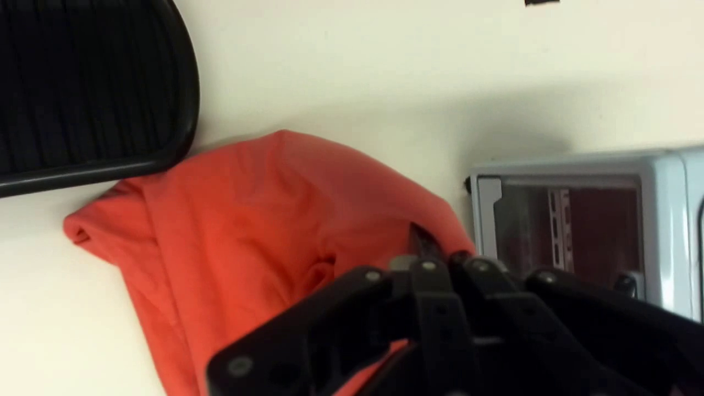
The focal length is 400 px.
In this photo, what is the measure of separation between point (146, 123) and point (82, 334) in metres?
0.167

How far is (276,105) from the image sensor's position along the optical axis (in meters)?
0.344

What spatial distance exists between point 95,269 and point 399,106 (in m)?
0.287

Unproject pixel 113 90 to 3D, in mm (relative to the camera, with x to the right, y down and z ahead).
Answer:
(-178, -81, 299)

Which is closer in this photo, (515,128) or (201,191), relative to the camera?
(201,191)

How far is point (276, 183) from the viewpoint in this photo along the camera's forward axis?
0.287 meters

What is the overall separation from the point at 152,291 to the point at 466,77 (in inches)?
13.49

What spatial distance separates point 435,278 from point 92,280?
11.47 inches

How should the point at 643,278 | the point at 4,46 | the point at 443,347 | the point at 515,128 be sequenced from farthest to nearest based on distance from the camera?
the point at 515,128
the point at 4,46
the point at 643,278
the point at 443,347

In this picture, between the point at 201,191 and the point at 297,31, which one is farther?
the point at 297,31

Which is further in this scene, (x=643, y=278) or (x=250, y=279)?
(x=250, y=279)

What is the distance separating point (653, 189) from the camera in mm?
215

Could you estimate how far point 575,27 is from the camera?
1.491 feet

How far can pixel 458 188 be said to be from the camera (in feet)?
1.357

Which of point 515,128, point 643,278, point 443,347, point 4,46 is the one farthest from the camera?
point 515,128

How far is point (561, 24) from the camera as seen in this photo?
0.447 metres

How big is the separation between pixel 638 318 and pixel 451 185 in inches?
12.35

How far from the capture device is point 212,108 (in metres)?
0.326

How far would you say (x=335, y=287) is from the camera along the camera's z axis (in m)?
0.115

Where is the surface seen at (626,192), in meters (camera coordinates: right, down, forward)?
(0.159, -0.004, 0.235)

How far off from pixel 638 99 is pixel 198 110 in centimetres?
51.0

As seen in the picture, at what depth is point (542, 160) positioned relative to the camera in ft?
0.980

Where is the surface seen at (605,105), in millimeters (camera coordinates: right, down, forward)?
(298, -112, 479)
